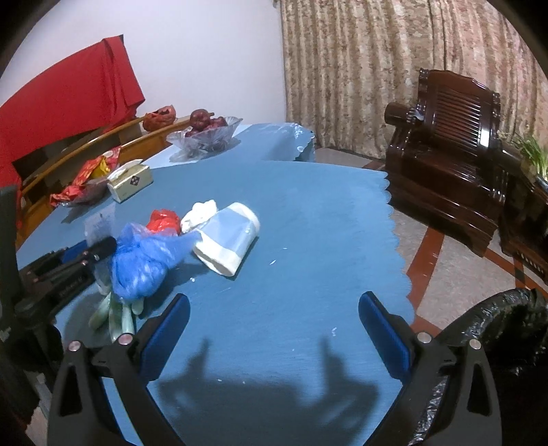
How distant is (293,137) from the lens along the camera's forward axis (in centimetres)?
82.0

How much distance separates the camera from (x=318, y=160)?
183.0 centimetres

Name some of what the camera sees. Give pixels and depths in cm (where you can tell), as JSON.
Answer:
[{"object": "dark wooden armchair", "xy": [441, 171], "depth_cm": 79.0}, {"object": "cup", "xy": [229, 240], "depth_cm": 23.5}, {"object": "black trash bag", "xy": [507, 329]}, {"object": "blue bag", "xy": [143, 257], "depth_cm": 18.0}]

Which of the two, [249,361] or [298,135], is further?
[298,135]

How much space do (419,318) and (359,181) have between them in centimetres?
61.7

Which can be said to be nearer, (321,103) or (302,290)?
(302,290)

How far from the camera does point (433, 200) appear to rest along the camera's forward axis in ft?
2.907

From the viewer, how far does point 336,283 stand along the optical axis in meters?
0.208

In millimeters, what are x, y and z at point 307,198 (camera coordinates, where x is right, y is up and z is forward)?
(55, 58, 338)

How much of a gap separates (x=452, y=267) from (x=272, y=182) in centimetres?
96.5

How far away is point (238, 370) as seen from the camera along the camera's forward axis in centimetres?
14.6

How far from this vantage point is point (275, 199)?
0.342 metres

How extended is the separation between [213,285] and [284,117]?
2.538 m

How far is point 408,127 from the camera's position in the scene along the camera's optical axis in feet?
2.924

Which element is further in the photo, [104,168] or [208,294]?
[104,168]

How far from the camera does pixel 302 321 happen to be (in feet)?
0.588

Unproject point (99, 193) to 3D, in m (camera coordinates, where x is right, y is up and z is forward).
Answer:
(-0.535, 0.122, 0.471)

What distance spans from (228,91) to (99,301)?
80.88 inches
